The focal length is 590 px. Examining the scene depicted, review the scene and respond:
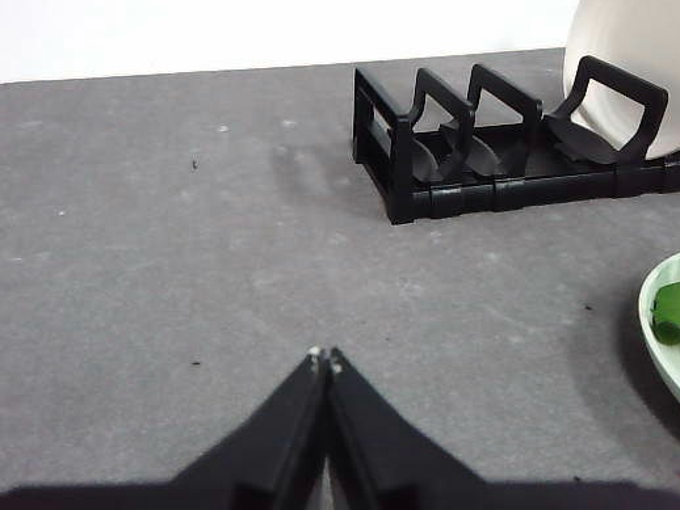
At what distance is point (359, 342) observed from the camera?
0.320 meters

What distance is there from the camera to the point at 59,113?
1.987 feet

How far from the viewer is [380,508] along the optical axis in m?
0.073

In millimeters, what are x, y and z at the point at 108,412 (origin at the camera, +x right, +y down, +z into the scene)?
(-108, 74, 278)

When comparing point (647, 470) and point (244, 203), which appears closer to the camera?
point (647, 470)

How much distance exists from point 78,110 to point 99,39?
0.128 meters

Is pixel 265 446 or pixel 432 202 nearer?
pixel 265 446

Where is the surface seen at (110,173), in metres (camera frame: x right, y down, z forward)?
(-0.190, -0.068, 0.490)

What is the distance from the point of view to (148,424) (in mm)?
272

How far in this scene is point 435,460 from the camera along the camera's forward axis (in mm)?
84

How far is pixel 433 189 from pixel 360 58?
1.379 feet

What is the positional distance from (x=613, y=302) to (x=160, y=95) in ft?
1.680

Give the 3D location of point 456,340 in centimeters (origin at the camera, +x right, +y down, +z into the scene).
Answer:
(6.2, 4.6, 32.1)

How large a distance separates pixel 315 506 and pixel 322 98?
1.897ft

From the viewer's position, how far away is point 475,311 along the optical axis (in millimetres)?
342

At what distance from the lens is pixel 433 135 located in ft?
1.667

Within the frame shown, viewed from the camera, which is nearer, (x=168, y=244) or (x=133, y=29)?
(x=168, y=244)

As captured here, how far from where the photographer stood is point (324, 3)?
73.3 cm

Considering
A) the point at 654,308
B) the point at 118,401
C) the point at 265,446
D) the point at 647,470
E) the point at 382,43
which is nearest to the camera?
the point at 265,446

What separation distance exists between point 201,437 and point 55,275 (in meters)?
0.168

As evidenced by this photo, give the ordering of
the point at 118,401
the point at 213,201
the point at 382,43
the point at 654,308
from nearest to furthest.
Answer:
the point at 118,401 < the point at 654,308 < the point at 213,201 < the point at 382,43

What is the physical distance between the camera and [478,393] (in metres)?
0.290

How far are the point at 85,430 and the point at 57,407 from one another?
0.023m
